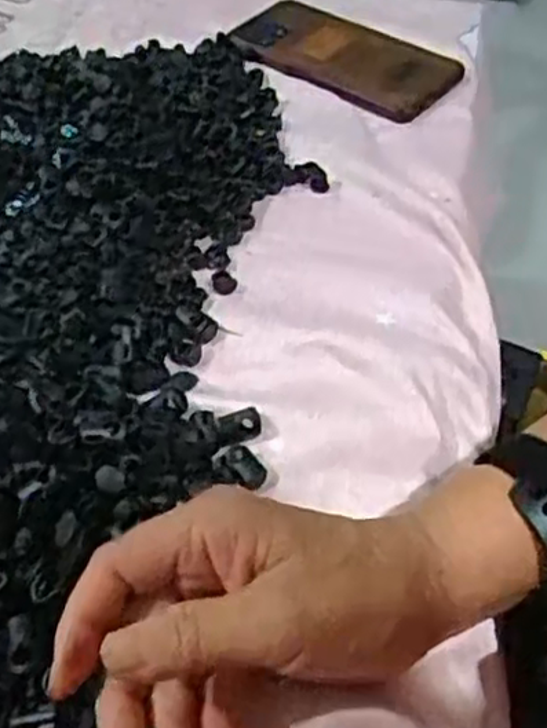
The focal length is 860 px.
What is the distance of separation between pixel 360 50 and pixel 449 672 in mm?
434

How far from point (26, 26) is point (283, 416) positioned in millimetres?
415

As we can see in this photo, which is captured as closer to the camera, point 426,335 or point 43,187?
point 426,335

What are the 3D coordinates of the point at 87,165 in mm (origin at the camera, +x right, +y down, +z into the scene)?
(-106, -114, 490)

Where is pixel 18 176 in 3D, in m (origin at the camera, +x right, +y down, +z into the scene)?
(-0.146, -0.108, 0.492)

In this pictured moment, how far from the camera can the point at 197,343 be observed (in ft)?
1.430

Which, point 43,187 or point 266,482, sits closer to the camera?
point 266,482

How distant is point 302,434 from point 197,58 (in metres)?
0.306

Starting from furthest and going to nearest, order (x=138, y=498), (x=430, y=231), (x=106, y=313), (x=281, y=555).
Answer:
(x=430, y=231)
(x=106, y=313)
(x=138, y=498)
(x=281, y=555)

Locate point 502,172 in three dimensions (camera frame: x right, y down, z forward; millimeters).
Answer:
(465, -390, 1730)

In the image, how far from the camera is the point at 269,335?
0.437m

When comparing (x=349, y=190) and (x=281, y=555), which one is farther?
(x=349, y=190)

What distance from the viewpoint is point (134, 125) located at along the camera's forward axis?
0.502 meters

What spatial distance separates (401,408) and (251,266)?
126 millimetres

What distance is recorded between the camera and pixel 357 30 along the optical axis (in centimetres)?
62.4

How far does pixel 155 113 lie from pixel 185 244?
9.2cm

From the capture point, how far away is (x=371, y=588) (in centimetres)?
28.5

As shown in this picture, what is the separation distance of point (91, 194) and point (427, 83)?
0.811 feet

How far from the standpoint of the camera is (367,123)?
558 mm

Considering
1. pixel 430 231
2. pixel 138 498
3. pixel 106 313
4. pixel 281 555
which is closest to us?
pixel 281 555

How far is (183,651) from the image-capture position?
27.8 cm

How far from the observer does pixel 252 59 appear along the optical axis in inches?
23.55

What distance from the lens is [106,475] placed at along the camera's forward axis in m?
0.364
